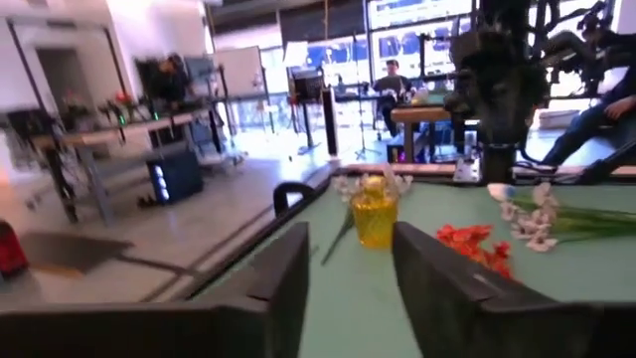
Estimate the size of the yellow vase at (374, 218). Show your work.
True size ≈ 10.8 cm
Opposite edges: (374, 178), (374, 248)
Size in the image = 248 - 178 = 70 px
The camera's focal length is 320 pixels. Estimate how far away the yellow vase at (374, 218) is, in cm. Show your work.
Distance from the camera = focal length · true size / size in the image = 320 · 10.8 / 70 = 49.4 cm
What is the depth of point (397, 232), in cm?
10.1
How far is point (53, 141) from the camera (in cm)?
282.9
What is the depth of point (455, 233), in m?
0.411
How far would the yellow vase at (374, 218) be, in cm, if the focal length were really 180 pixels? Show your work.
Distance from the camera = focal length · true size / size in the image = 180 · 10.8 / 70 = 27.8 cm
